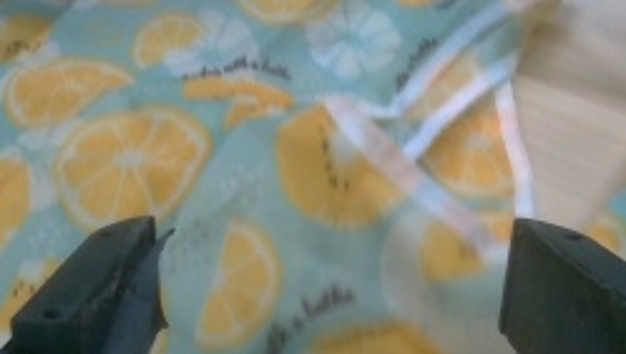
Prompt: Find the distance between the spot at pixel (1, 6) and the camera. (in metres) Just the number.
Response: 0.233

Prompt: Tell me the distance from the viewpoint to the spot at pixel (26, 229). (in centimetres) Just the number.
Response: 17.0

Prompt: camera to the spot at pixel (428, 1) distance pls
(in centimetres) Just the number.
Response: 23.7

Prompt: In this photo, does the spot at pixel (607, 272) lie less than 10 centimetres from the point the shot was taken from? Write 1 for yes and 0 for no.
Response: 1

